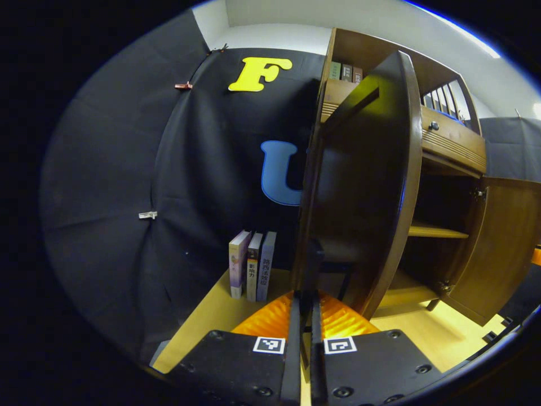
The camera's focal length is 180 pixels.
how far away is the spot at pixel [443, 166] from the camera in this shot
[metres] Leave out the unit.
0.297

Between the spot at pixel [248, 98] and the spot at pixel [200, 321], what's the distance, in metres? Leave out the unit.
0.926

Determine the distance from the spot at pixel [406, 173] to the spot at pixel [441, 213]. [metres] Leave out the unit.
0.654

